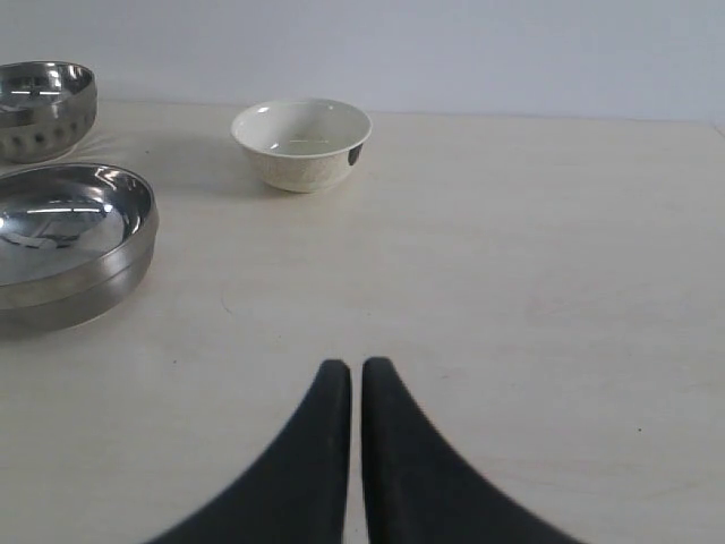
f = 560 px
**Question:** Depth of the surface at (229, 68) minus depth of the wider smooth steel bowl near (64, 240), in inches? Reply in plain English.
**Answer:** From the camera, the surface at (229, 68) is more distant than the wider smooth steel bowl near (64, 240) by 9 inches.

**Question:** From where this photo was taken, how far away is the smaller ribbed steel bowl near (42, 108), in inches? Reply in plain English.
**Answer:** The smaller ribbed steel bowl near (42, 108) is at a depth of 20 inches.

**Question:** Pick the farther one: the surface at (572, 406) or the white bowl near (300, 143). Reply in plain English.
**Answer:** When the surface at (572, 406) and the white bowl near (300, 143) are compared by camera distance, the farther is the white bowl near (300, 143).

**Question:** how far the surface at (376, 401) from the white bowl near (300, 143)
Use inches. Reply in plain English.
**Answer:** Straight-line distance, the surface at (376, 401) to the white bowl near (300, 143): 19 inches.

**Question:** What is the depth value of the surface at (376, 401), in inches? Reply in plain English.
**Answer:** The surface at (376, 401) is at a depth of 4 inches.

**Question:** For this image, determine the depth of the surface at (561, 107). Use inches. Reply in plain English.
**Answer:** Seen from the camera, the surface at (561, 107) lies at a depth of 26 inches.

